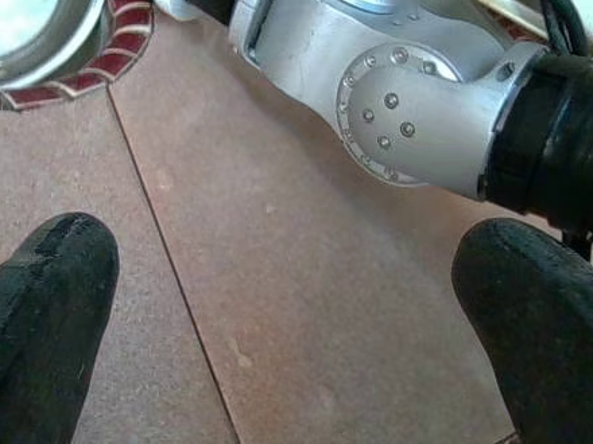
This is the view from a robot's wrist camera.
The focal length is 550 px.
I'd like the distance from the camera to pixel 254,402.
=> 0.14 meters.
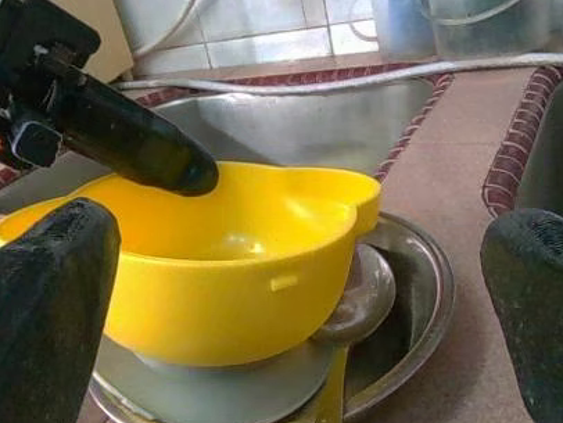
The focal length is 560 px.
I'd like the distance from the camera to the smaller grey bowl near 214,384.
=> 0.19 meters.
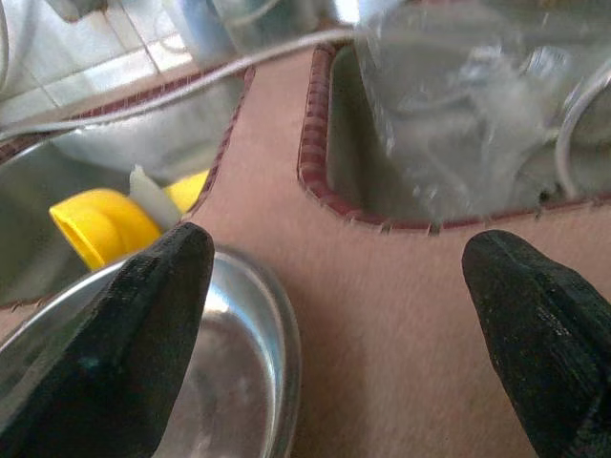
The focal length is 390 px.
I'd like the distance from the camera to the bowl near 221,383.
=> 0.14 meters.
